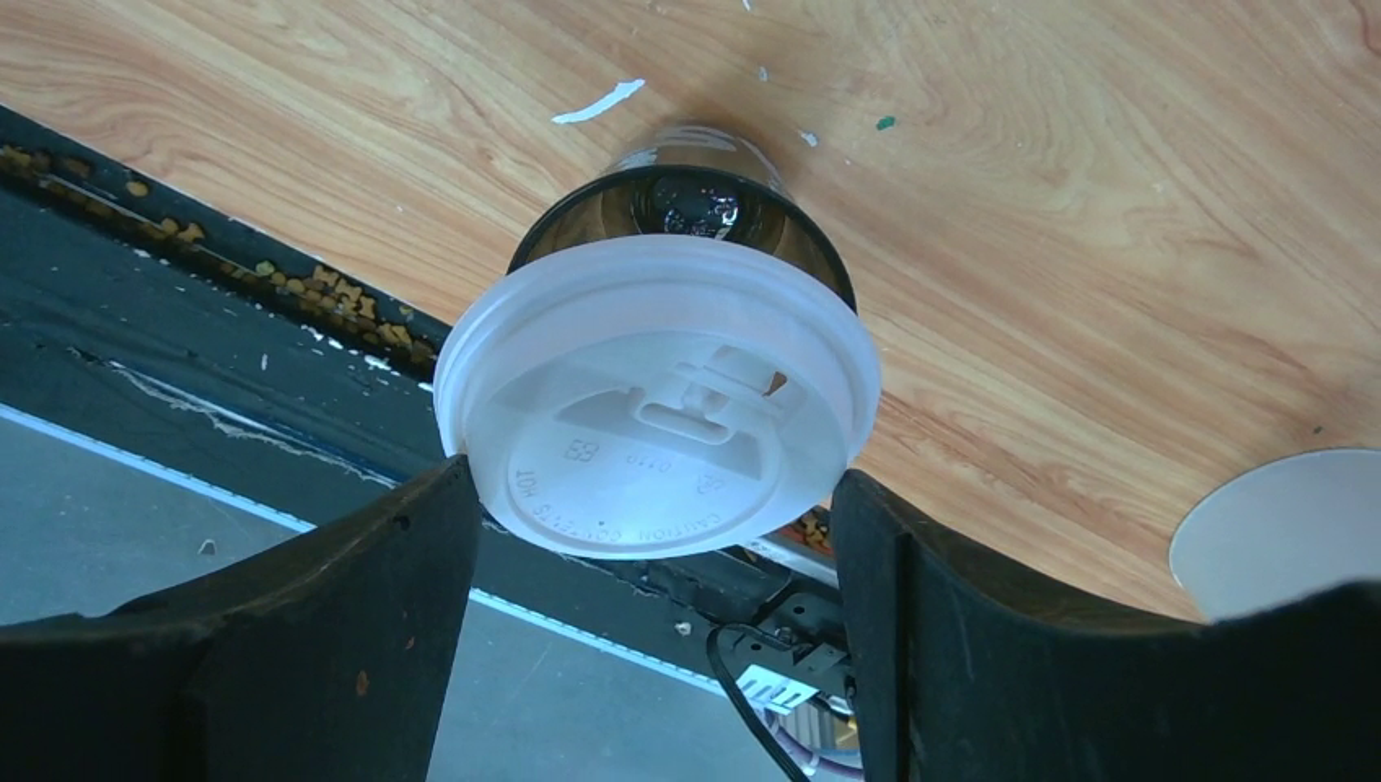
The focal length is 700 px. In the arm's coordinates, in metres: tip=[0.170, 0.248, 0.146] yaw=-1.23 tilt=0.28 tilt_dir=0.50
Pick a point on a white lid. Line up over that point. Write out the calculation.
White lid: at (648, 448)
Going straight down, the gripper lands at: (655, 471)
Offset right in the image ≈ 0.000 m
Offset up in the image ≈ 0.014 m
Image right, in the arm's axes = (cos(yaw), sin(yaw)) = (cos(-1.23), sin(-1.23)) = (0.334, -0.942)
Image up, in the arm's axes = (-sin(yaw), cos(yaw)) = (0.942, 0.334)
Move = offset right × image right + offset up × image up = 0.000 × (0.334, -0.942) + 0.014 × (0.942, 0.334) = (0.013, 0.005) m
Goal = tip + move = (0.170, 0.248) + (0.013, 0.005) = (0.183, 0.253) m
Distance to move = √(0.013² + 0.005²) = 0.014 m
Already lined up (within 0.02 m)? 0.014 < 0.02, so yes
